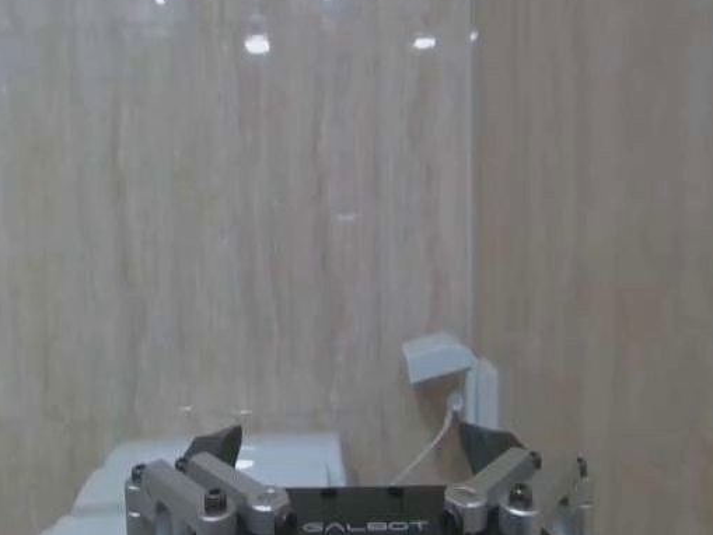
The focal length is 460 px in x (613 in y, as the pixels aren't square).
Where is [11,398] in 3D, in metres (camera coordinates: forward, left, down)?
(0.842, 0.667, 0.190)

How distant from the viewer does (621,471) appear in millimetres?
423

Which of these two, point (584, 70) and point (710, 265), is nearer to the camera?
point (710, 265)

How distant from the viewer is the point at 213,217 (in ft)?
2.782

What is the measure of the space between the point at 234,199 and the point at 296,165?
12.4cm

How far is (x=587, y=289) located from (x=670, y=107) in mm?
157

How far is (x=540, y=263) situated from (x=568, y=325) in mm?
91

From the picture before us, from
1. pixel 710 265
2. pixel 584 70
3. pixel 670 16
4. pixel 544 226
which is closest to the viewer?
pixel 710 265

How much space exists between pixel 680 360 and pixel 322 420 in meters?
0.612

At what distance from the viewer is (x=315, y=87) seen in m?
0.851

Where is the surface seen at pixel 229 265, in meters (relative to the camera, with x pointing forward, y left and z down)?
(0.850, 0.239, -0.003)

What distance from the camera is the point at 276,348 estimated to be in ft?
2.802

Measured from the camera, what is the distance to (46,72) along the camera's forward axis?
845 mm

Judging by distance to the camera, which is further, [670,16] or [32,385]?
[32,385]

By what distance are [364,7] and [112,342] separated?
66.6cm

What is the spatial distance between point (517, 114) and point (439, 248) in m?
0.247

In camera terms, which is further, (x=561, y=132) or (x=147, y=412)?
(x=147, y=412)

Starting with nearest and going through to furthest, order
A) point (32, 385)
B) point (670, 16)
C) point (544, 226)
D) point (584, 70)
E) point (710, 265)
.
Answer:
1. point (710, 265)
2. point (670, 16)
3. point (584, 70)
4. point (544, 226)
5. point (32, 385)

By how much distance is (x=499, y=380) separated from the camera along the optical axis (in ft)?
2.408

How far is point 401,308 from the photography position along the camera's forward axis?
0.858 meters

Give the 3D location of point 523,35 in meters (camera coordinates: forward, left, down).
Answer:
(0.658, -0.231, -0.241)

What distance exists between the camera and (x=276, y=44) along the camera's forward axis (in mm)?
849

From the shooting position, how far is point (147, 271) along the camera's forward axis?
84.6 centimetres
